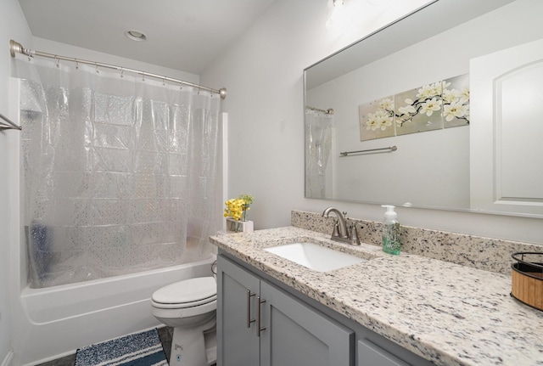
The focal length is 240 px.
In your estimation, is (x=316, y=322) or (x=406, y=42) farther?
(x=406, y=42)

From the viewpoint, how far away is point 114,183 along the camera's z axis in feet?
6.25

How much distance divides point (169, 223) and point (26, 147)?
3.56 ft

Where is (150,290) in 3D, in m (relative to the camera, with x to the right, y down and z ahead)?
(-0.99, 0.88, 1.98)

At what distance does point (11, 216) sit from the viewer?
5.21 ft

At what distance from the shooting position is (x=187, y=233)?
223 cm

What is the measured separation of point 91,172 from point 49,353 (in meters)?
1.24

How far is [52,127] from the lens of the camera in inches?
67.4

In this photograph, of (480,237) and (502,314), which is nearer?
(502,314)

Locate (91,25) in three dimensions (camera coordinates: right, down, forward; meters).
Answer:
(-1.51, -1.31, 2.01)

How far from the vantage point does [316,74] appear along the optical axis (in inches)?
55.0

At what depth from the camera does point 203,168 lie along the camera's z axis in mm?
2279

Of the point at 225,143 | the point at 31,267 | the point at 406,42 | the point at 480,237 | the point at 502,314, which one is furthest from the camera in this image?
the point at 225,143

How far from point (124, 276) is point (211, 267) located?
2.24 feet

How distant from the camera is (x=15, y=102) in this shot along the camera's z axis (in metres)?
1.59

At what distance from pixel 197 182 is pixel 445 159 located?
192 centimetres

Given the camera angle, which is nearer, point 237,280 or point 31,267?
point 237,280

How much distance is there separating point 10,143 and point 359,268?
2.20 meters

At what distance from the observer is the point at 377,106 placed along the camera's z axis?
1.11 m

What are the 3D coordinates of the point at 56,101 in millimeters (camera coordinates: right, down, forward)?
(-1546, -586, 1734)

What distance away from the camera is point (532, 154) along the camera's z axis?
27.7 inches

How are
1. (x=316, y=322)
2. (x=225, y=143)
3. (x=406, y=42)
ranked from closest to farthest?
(x=316, y=322) → (x=406, y=42) → (x=225, y=143)

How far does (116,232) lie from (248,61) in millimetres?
1764
